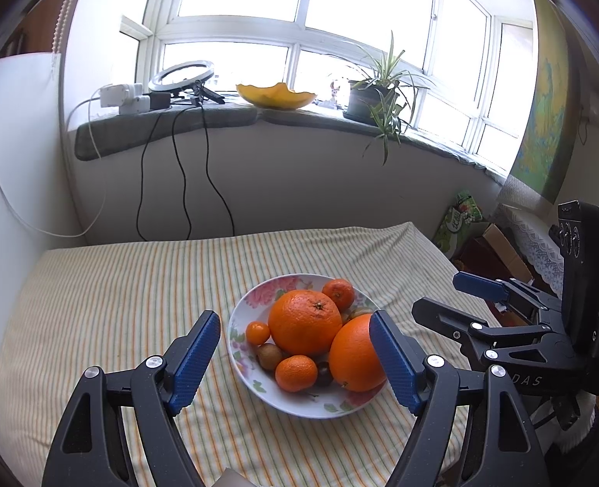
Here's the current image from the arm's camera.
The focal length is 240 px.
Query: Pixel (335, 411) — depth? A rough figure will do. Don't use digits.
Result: Seventeen centimetres
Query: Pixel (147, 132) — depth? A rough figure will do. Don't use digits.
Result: Thirty-seven centimetres
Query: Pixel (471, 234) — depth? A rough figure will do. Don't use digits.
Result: Seventy-two centimetres
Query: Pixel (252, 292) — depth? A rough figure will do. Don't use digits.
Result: Twenty-seven centimetres
